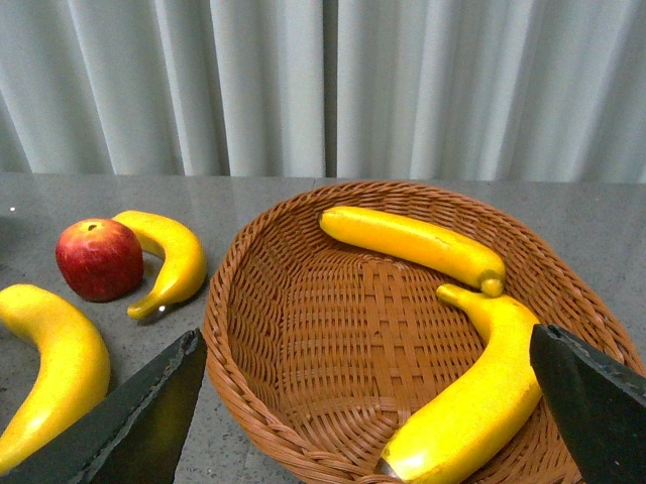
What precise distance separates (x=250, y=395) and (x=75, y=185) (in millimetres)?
579

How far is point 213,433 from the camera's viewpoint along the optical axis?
0.247 metres

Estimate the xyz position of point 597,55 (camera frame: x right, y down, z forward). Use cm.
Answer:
(36.9, -25.8, 53.7)

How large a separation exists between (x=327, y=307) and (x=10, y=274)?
1.079 feet

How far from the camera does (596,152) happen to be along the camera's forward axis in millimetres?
617

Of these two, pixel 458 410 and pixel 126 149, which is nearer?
pixel 458 410

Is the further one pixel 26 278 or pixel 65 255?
pixel 26 278

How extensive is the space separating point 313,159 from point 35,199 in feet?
1.343

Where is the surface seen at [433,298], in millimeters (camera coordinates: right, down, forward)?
(94, 45, 345)

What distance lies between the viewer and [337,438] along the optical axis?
233 mm

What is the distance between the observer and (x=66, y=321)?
11.10 inches

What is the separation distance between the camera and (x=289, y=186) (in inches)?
23.90

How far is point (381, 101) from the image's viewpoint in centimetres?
60.9

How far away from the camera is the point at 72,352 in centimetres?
25.4

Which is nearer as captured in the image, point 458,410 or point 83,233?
point 458,410

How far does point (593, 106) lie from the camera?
0.563 m

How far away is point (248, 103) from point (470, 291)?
437 millimetres
